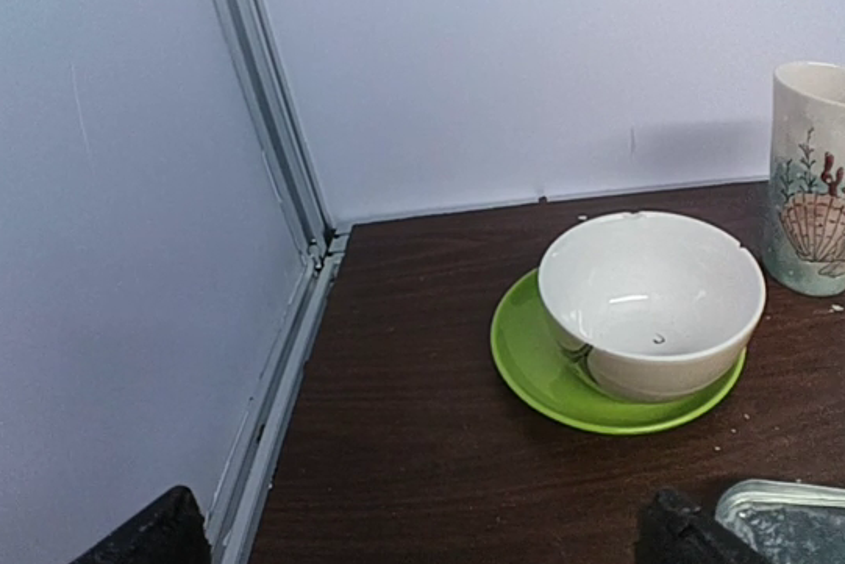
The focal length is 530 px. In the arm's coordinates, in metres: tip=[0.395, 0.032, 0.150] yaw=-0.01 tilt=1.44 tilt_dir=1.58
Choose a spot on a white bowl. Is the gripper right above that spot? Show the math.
White bowl: at (658, 291)
Where the gripper would land: below the image
Gap right in the image: about 0.124 m
Gap up in the image: about 0.183 m
Image right, in the arm's axes = (cos(yaw), sin(yaw)) = (cos(-0.01), sin(-0.01)) = (1.000, -0.010)
Image up, in the arm's axes = (-sin(yaw), cos(yaw)) = (0.010, 1.000)
Move = gap right * image right + gap up * image up = 0.124 * (1.000, -0.010) + 0.183 * (0.010, 1.000) = (0.126, 0.182) m
Goal = tip + move = (0.395, 0.032) + (0.126, 0.182) = (0.521, 0.214) m
Length of the move = sqrt(0.126^2 + 0.182^2) = 0.221 m
Lined up (within 0.02 m)? 0.221 >= 0.02, so no
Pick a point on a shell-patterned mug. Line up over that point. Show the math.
Shell-patterned mug: at (837, 116)
Where the gripper would land: below the image
Gap right in the image: about 0.231 m
Gap up in the image: about 0.173 m
Image right, in the arm's axes = (cos(yaw), sin(yaw)) = (cos(-0.01), sin(-0.01)) = (1.000, -0.010)
Image up, in the arm's axes = (-sin(yaw), cos(yaw)) = (0.010, 1.000)
Move = gap right * image right + gap up * image up = 0.231 * (1.000, -0.010) + 0.173 * (0.010, 1.000) = (0.233, 0.171) m
Goal = tip + move = (0.395, 0.032) + (0.233, 0.171) = (0.628, 0.203) m
Length of the move = sqrt(0.233^2 + 0.171^2) = 0.289 m
Lined up to begin with (within 0.02 m)? 0.289 >= 0.02, so no
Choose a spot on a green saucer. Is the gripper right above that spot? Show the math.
Green saucer: at (533, 366)
Where the gripper would land: below the image
Gap right in the image: about 0.041 m
Gap up in the image: about 0.157 m
Image right, in the arm's axes = (cos(yaw), sin(yaw)) = (cos(-0.01), sin(-0.01)) = (1.000, -0.010)
Image up, in the arm's axes = (-sin(yaw), cos(yaw)) = (0.010, 1.000)
Move = gap right * image right + gap up * image up = 0.041 * (1.000, -0.010) + 0.157 * (0.010, 1.000) = (0.043, 0.157) m
Goal = tip + move = (0.395, 0.032) + (0.043, 0.157) = (0.438, 0.189) m
Length of the move = sqrt(0.043^2 + 0.157^2) = 0.163 m
Lined up (within 0.02 m)? 0.163 >= 0.02, so no
